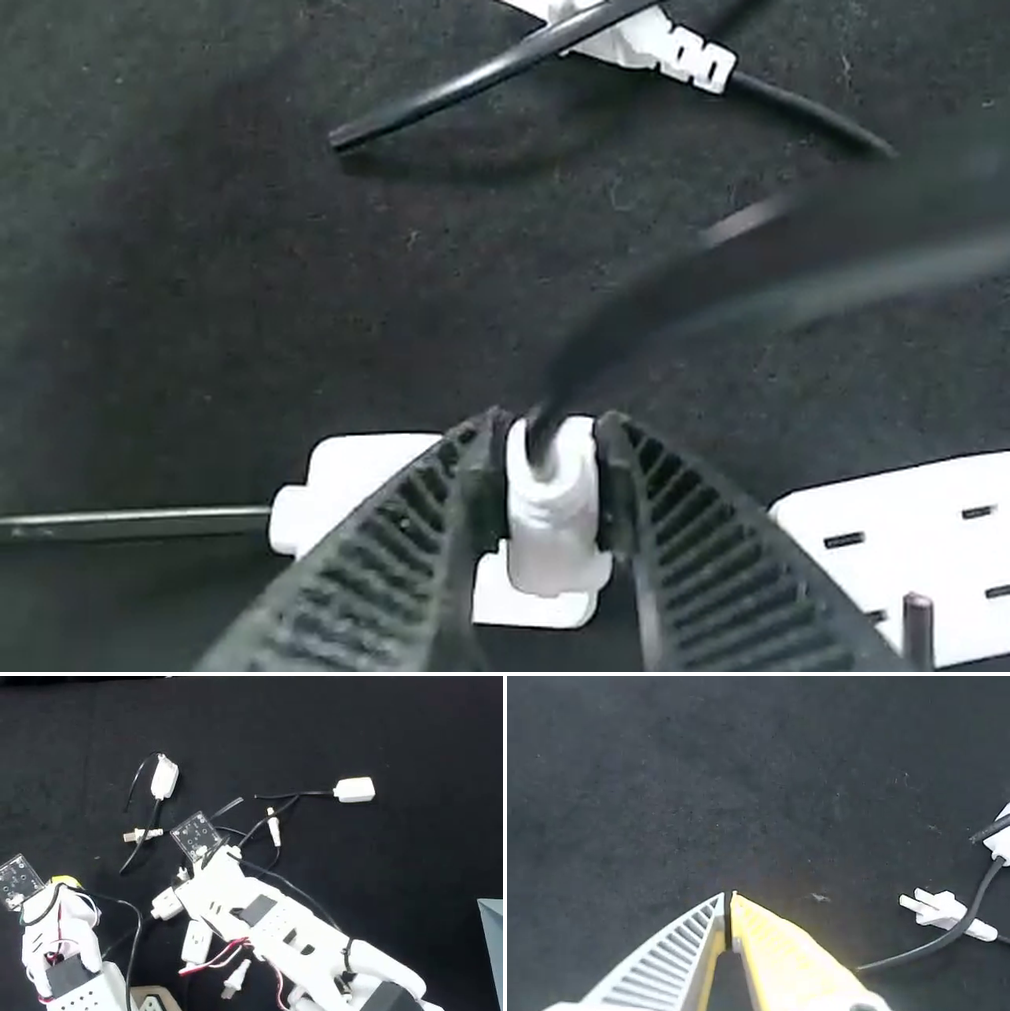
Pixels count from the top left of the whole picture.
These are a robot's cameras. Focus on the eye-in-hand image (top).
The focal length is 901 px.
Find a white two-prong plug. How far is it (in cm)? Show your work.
Pixel: (549, 522)
Edge pixels: (507, 509), (596, 505)
Span in pixels = sqrt((596 - 507)^2 + (509 - 505)^2) = 89 px
Real span ≈ 1.2 cm
Depth = focal length * real span / span in pixels = 901 * 1.2 / 89 = 12.1 cm
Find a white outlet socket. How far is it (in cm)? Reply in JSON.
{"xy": [350, 475], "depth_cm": 15.2}
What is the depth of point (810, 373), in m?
0.167
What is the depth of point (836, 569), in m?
0.138
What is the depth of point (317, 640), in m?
0.087
